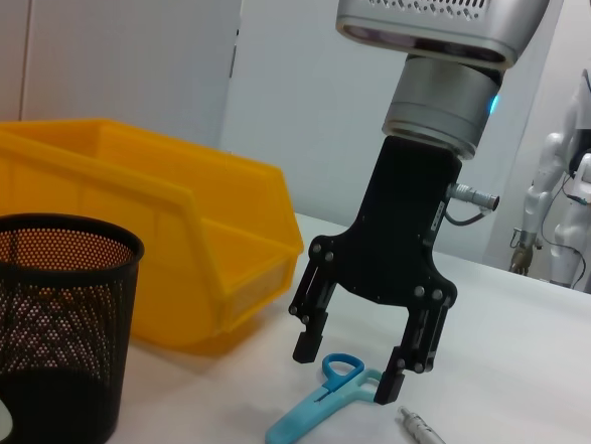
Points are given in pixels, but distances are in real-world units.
direct distance the spot at x=261, y=331–the spot at x=348, y=341 - 7.4 cm
Distance (the spot at x=138, y=152, the spot at x=71, y=219) - 21.1 cm
direct distance the spot at x=108, y=172–the spot at x=448, y=403 - 28.6 cm
nearer the camera, the spot at x=71, y=219 or the spot at x=150, y=138 - The spot at x=71, y=219
far object the spot at x=108, y=172 vs the spot at x=138, y=152 - The spot at x=138, y=152
